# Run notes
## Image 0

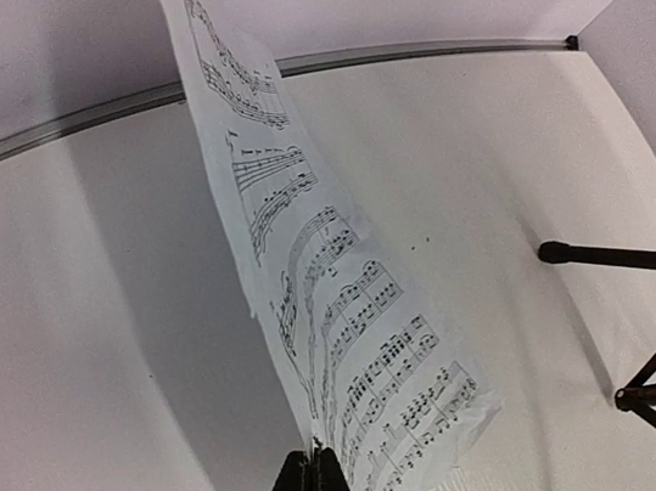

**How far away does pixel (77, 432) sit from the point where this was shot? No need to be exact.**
17 centimeters

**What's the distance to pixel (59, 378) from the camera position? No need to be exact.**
17 centimeters

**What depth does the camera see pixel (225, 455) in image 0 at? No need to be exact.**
19 centimeters

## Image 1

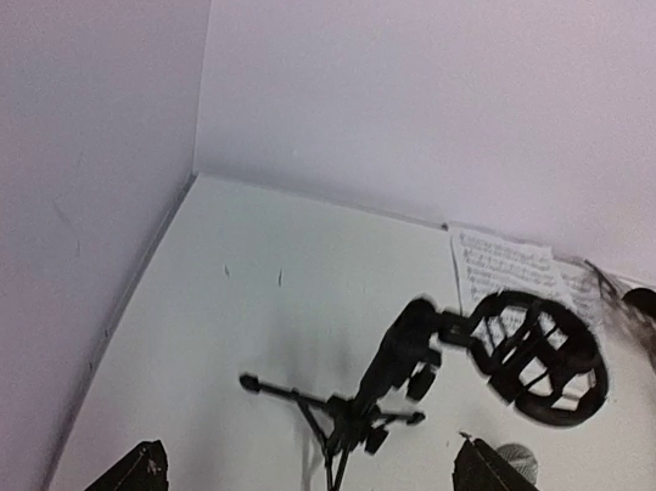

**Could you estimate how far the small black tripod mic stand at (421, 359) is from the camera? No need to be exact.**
22 centimeters

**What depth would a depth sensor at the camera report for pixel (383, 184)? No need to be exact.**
65 centimeters

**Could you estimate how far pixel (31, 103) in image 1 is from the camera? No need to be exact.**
19 centimeters

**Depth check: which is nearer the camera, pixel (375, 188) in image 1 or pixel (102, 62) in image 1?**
pixel (102, 62) in image 1

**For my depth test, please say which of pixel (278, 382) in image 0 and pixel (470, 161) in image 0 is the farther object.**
pixel (470, 161) in image 0

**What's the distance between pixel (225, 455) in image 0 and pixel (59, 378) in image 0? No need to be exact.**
10 centimeters

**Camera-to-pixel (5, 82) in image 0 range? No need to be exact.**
18 centimeters

